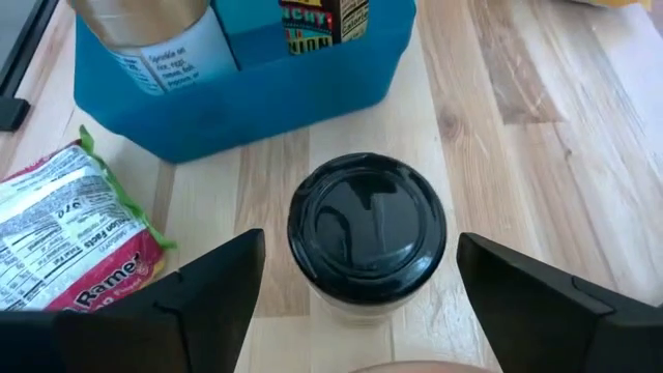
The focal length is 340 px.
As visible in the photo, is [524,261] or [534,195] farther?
[534,195]

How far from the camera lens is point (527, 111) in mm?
228

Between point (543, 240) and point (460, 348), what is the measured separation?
7.8 cm

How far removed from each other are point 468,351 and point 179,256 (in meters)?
0.169

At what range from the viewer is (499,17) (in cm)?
26.8

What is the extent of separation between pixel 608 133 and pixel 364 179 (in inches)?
8.35

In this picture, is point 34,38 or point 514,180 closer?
point 514,180

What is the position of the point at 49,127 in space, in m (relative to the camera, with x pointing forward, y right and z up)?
(0.247, -0.210, 0.045)

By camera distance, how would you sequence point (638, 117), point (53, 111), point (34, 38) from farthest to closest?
1. point (34, 38)
2. point (53, 111)
3. point (638, 117)

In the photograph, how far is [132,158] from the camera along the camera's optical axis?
0.232m

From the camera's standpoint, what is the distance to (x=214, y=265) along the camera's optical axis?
77 millimetres

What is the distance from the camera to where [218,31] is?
17.0 cm

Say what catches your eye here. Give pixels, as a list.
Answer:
- black-lidded glass spice jar (367, 231)

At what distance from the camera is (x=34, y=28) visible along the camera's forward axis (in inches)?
11.60

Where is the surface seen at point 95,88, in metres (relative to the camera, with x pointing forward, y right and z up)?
(0.175, -0.124, 0.053)

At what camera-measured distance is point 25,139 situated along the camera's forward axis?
24.4 cm

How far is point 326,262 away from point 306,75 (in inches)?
5.09

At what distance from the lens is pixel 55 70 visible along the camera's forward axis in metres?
0.271
